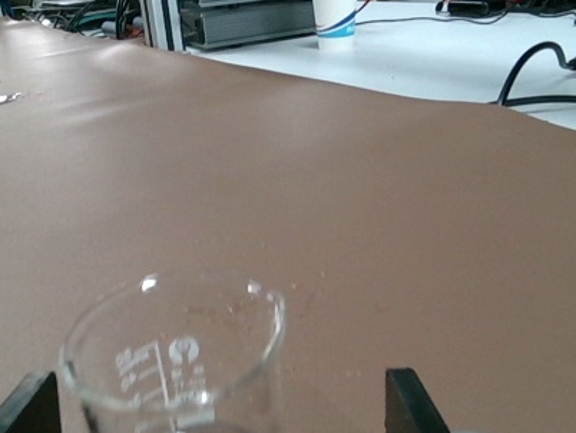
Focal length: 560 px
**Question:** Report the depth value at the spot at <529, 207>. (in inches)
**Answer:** Roughly 11.5in.

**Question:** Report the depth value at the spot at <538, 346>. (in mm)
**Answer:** It's 199mm away.

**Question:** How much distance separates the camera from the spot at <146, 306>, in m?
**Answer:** It's about 0.233m away.

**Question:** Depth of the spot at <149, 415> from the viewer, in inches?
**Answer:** 7.0in or so.

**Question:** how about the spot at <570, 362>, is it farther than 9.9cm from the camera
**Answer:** yes

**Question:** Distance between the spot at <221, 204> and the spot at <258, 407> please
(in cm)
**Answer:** 15.8cm

